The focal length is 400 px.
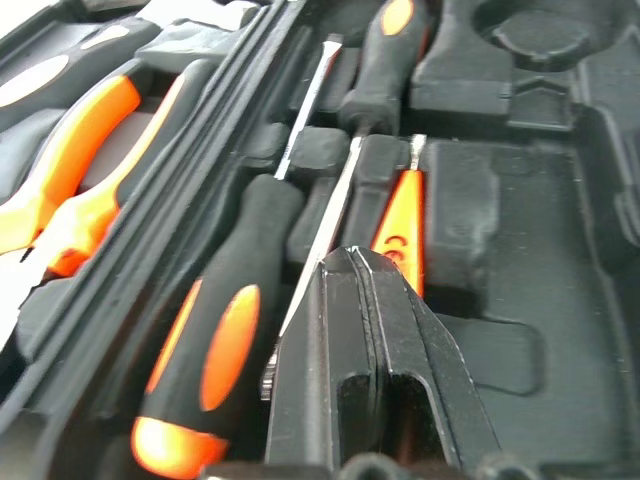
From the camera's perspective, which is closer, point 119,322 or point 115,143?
point 119,322

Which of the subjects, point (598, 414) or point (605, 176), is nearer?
point (598, 414)

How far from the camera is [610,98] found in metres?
0.126

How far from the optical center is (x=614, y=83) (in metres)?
0.130

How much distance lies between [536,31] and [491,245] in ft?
0.381

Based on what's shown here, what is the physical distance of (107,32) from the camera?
0.194 meters

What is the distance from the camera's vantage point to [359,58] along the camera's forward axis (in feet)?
0.549

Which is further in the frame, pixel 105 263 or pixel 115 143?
pixel 115 143

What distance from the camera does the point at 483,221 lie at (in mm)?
109

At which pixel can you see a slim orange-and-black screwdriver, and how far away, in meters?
(215, 350), 0.095 meters

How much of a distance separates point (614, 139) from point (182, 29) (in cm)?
18.9

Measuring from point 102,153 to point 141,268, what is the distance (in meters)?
0.071

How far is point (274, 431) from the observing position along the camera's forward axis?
0.053 meters

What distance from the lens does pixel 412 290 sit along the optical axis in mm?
77

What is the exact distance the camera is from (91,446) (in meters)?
0.089

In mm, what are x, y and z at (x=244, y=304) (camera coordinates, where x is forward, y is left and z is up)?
(103, 20, -16)

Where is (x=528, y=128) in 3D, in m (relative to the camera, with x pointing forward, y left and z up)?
(0.139, -0.073, 0.040)

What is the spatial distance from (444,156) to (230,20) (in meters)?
0.139
